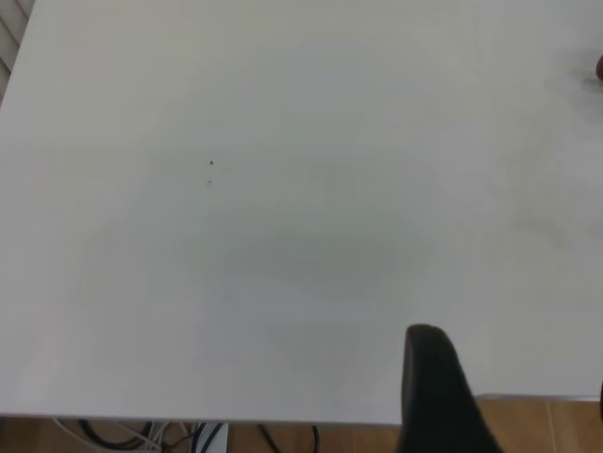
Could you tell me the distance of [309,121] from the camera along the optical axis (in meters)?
0.59

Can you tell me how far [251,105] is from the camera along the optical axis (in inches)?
23.54

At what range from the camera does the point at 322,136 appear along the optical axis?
57.7 centimetres

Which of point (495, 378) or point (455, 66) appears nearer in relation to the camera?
point (495, 378)

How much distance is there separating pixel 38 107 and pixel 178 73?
0.474 feet

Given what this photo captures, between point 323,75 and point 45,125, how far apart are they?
286 millimetres

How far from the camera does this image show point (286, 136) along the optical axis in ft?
1.90

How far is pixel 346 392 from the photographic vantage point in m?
0.46

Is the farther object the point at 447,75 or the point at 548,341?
the point at 447,75

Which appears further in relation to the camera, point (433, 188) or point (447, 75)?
point (447, 75)

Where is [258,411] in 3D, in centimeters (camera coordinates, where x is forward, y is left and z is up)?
(45.7, 3.4, -14.5)

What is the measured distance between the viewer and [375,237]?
52.4cm

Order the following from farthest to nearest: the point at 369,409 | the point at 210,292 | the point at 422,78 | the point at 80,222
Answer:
the point at 422,78
the point at 80,222
the point at 210,292
the point at 369,409

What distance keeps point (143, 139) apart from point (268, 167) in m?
0.13

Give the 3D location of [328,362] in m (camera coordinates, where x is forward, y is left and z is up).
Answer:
(0.473, -0.022, -0.111)

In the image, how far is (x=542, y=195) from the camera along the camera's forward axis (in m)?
0.54

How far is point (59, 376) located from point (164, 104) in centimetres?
28.2

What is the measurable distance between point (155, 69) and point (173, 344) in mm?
301

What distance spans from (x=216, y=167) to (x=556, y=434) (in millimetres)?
956

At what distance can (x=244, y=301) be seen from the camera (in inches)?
19.66

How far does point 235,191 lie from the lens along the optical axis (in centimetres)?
55.1

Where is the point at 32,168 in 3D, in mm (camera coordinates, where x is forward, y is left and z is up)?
(569, 258, 55)

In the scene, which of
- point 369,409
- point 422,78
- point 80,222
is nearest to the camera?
point 369,409
